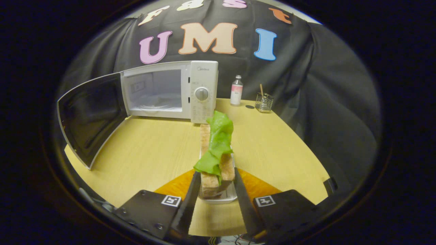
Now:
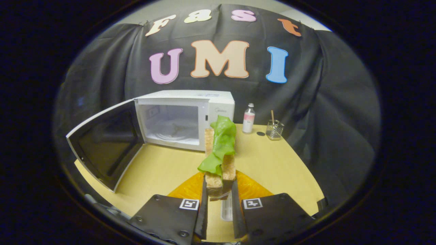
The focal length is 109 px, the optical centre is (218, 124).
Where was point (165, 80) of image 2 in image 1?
[153, 60]
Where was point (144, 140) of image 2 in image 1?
[127, 113]
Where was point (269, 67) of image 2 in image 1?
[257, 45]
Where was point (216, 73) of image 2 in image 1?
[204, 50]
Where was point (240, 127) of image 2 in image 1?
[228, 100]
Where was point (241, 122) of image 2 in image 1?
[229, 95]
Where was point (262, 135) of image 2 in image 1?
[251, 108]
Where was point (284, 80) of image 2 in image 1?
[273, 58]
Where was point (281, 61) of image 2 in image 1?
[269, 41]
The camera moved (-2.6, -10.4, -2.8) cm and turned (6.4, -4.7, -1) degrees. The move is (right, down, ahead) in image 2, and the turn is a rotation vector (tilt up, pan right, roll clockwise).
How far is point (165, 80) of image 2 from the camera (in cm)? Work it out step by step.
Same point in image 1: (153, 60)
Lens distortion: too large to triangulate
Depth ~ 63.0 cm
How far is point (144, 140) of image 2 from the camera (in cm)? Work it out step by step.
Same point in image 1: (127, 113)
Lens distortion: too large to triangulate
Depth ~ 44.3 cm
